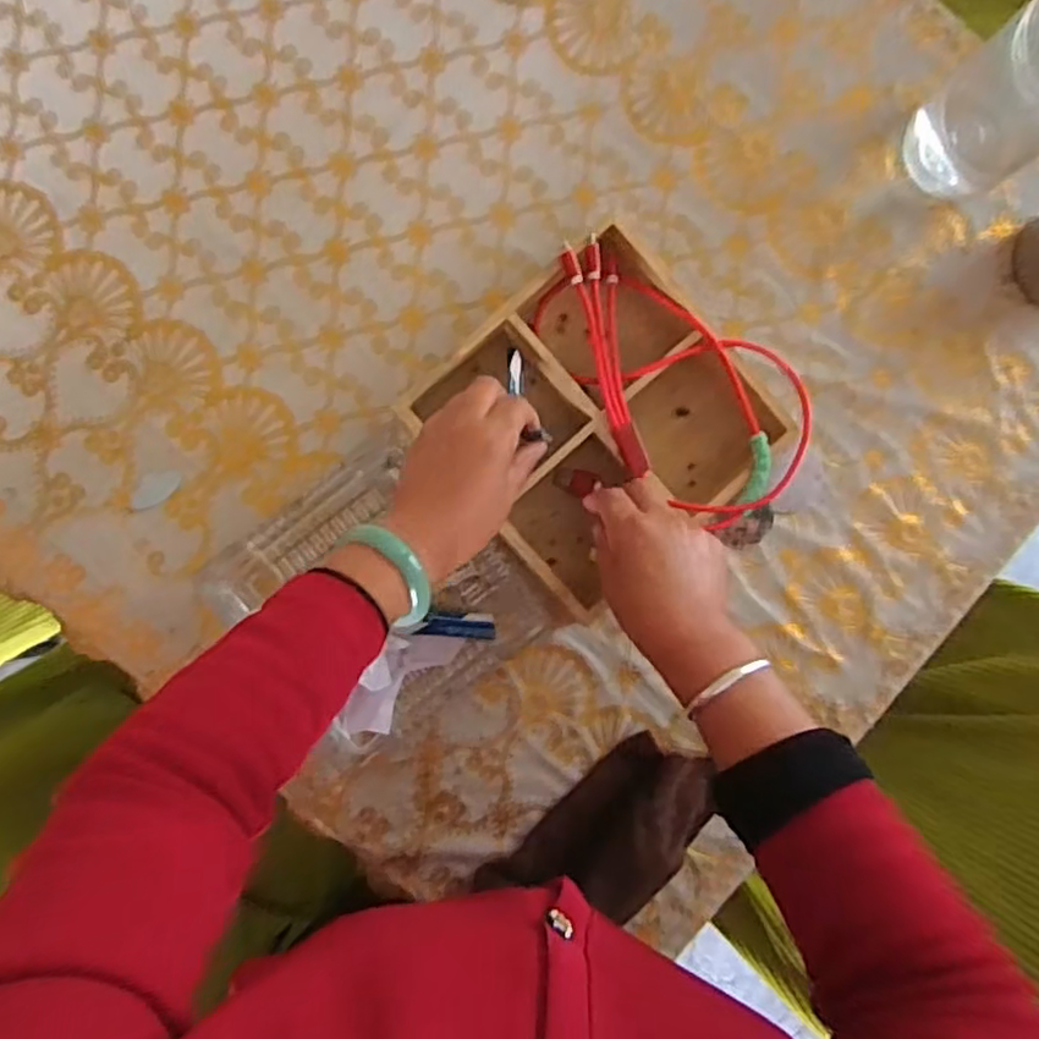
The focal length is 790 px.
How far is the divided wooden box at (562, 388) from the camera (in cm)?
55.0
